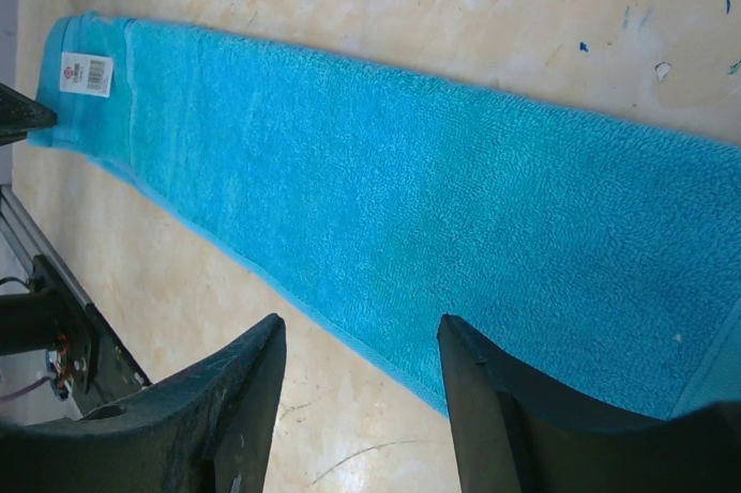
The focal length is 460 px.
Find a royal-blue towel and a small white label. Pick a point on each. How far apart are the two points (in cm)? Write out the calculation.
Royal-blue towel: pixel (422, 197), depth: about 18.8 cm
Small white label: pixel (85, 77), depth: about 36.0 cm
Gap in the image plane: about 27.5 cm
Depth gap = 36.0 - 18.8 = 17.2 cm
Straight-line distance = sqrt(gap in the image plane^2 + depth gap^2) = sqrt(27.5^2 + 17.2^2) = 32.4 cm
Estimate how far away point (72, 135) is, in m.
0.38
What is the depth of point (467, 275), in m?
0.18
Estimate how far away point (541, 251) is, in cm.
15.9
